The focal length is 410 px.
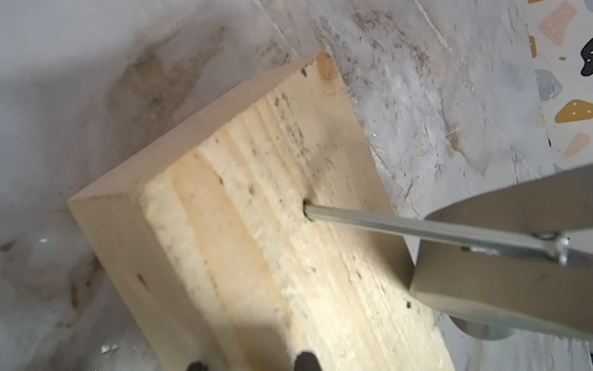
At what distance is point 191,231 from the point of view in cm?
8.0

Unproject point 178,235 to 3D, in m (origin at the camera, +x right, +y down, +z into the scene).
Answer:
(-0.023, 0.009, 0.078)

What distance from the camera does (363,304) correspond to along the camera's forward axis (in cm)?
12.4

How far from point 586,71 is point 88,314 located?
23.56 inches

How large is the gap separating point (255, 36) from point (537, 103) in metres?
0.433

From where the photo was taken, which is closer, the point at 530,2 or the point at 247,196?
the point at 247,196

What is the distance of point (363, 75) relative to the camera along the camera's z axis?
0.211 m

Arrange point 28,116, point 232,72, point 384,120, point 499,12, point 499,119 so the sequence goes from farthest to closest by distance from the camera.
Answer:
point 499,12
point 499,119
point 384,120
point 232,72
point 28,116

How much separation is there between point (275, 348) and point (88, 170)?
0.204ft

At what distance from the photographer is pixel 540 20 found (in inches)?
21.03

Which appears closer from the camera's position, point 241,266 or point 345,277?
point 241,266

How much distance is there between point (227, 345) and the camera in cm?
8.6

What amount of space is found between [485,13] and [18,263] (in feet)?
1.307

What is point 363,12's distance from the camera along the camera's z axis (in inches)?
8.49

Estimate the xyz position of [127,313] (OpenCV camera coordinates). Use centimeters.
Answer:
(-4.6, 3.2, 10.7)

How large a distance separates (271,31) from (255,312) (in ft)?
0.352

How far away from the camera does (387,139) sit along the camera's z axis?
0.222 metres

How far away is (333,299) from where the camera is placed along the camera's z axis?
0.113 metres

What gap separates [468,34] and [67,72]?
31.6cm

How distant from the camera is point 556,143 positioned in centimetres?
56.3

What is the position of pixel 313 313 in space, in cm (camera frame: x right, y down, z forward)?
(0.3, 3.0, 10.7)

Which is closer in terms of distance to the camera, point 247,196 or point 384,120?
point 247,196

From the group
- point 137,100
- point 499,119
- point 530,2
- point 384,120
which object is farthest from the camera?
point 530,2
